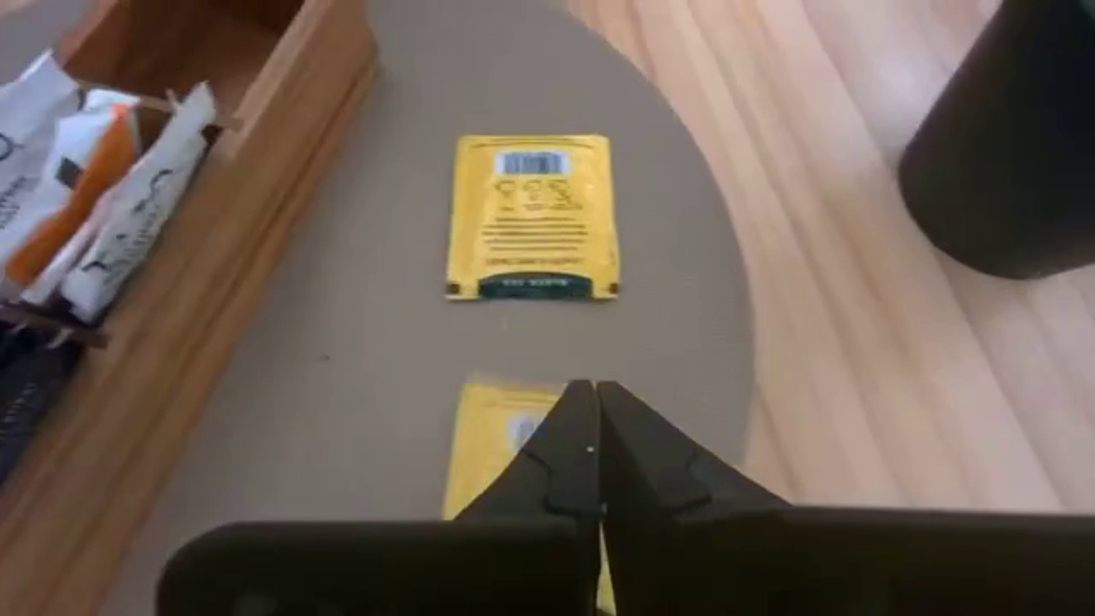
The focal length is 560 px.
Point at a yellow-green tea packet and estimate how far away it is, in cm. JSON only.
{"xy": [534, 248], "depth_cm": 21.3}
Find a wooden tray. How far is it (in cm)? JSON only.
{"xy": [283, 52], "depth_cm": 18.5}
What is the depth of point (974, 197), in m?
0.202
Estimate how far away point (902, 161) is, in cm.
24.4
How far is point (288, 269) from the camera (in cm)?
21.1
